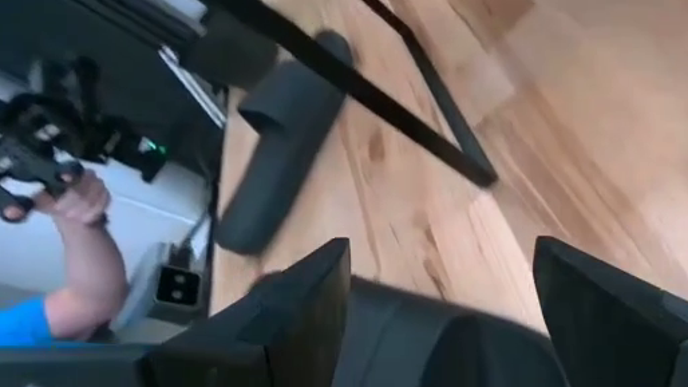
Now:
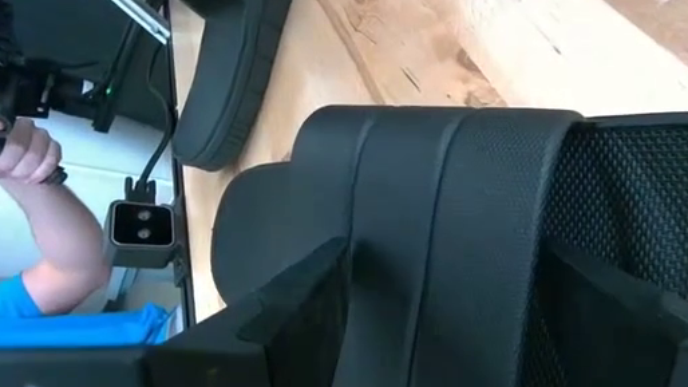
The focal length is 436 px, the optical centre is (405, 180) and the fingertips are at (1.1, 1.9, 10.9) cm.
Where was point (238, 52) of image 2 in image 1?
[280, 171]
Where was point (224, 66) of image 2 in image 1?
[268, 177]
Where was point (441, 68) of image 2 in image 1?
[413, 233]
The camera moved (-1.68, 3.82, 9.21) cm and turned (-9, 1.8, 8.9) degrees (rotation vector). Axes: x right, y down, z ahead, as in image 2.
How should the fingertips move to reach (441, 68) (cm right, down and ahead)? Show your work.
Same point in image 1: (413, 233)
Lens distortion: small
Corrected for the turn = (413, 233) rotated by (9, -1.8, -8.9) degrees = (402, 164)
Parallax in y = 164 - 68 = 96 px
Pixels from centre = 164 - 180 = -16 px
Depth = (focal length × move down - pixels from centre × move ahead) / parallax = (436 × 3.82 - (-16) × 9.21) / 96 = (1665.52 - (-147.36)) / 96 = 1812.88 / 96 = 18.9 cm
Right of the camera = (x - centre x) × depth / focal length = (441 - 405) × 18.9 / 436 = 1.6 cm
Down from the camera = (y - centre y) × depth / focal length = (68 - 180) × 18.9 / 436 = -4.9 cm
From the fingertips = (right, down, depth) - fingertips = (1.6, -4.9, 18.9) - (1.1, 1.9, 10.9) = (0.5, -6.8, 8.0) cm
Between the fingers? no
